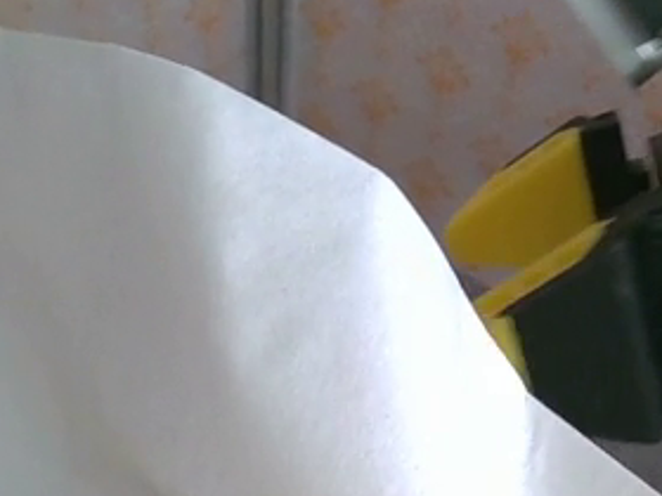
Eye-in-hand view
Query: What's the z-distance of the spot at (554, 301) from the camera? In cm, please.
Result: 23.0 centimetres
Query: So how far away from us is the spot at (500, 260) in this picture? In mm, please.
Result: 349 millimetres
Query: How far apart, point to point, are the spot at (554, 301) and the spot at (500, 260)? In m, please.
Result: 0.119 metres
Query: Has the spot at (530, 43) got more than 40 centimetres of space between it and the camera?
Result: Yes
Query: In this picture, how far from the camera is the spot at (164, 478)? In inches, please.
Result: 4.3 inches
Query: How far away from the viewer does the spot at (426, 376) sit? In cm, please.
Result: 9.8 centimetres
